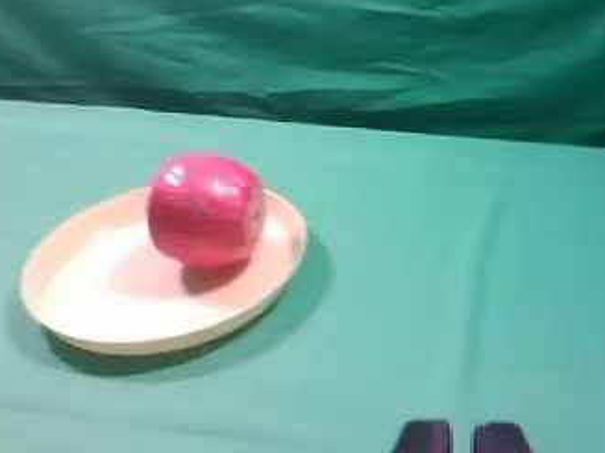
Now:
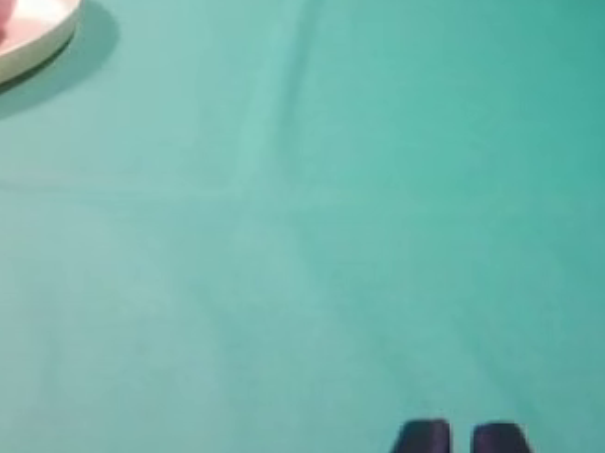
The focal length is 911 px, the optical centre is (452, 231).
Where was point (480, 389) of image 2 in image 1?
out of view
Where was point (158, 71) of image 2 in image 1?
[367, 310]
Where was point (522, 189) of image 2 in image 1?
out of view
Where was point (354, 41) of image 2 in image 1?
[527, 283]
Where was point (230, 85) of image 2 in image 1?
[425, 330]
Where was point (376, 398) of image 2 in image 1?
out of view
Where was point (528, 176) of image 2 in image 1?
out of view
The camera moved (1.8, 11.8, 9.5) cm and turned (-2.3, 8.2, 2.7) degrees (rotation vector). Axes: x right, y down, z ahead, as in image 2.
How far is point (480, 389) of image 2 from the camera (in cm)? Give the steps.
In image 1: out of view, so can't triangulate
Depth ≈ 31.0 cm
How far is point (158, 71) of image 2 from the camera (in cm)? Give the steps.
In image 1: (367, 310)
Lens distortion: small
Without the rotation = (367, 310) rotated by (2.3, -8.2, -2.7) degrees = (236, 282)
Parallax in y = 282 - 71 = 211 px
Pixels from centre = 282 - 231 = 51 px
Depth = (focal length * move down - pixels from centre * move ahead) / parallax = (911 * 11.8 - 51 * 9.5) / 211 = (10749.8 - 484.5) / 211 = 10265.3 / 211 = 48.7 cm
